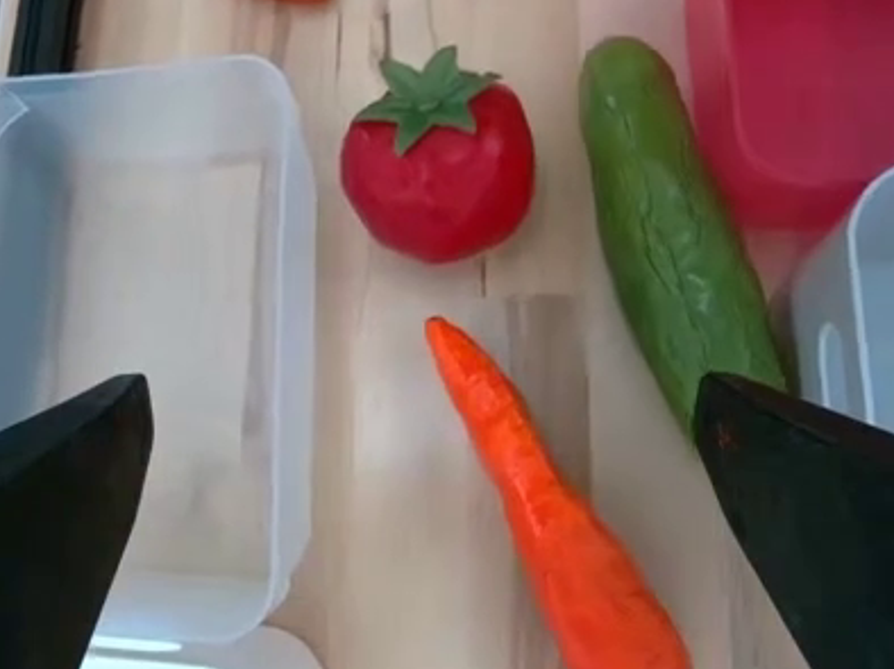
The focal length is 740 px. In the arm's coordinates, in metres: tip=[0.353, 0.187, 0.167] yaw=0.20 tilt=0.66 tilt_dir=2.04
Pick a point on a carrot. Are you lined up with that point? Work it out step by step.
Carrot: pixel (543, 515)
Going straight down, the gripper lands at: (479, 462)
Error right in the image ≈ 0.020 m
Error up in the image ≈ -0.017 m
Image right, in the arm's axes = (cos(yaw), sin(yaw)) = (cos(0.20), sin(0.20)) = (0.980, 0.199)
Image up, in the arm's axes = (-sin(yaw), cos(yaw)) = (-0.199, 0.980)
Move = error right * image right + error up * image up = 0.020 * (0.980, 0.199) + (-0.017) * (-0.199, 0.980) = (0.023, -0.013) m
New position = tip + move = (0.353, 0.187) + (0.023, -0.013) = (0.376, 0.174) m
Length of the move = sqrt(0.023^2 + (-0.013)^2) = 0.026 m
Lined up (within 0.02 m)? 0.026 >= 0.02, so no
